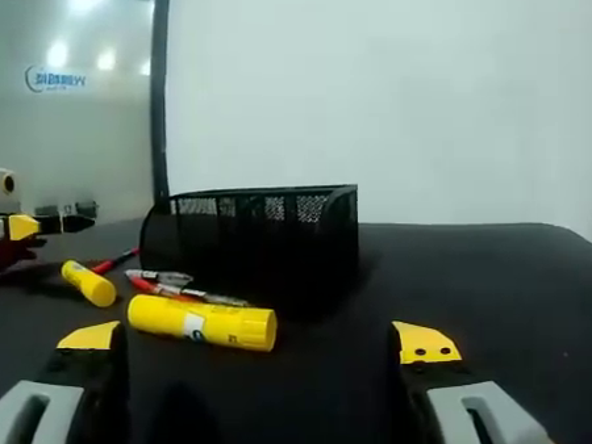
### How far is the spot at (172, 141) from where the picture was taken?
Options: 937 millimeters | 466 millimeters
937 millimeters

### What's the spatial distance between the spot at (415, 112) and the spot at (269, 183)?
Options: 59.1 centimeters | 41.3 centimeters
41.3 centimeters

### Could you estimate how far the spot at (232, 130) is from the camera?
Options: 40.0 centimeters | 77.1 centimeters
77.1 centimeters

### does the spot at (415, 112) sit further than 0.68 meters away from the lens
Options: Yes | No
No

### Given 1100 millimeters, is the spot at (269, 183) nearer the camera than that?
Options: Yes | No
Yes

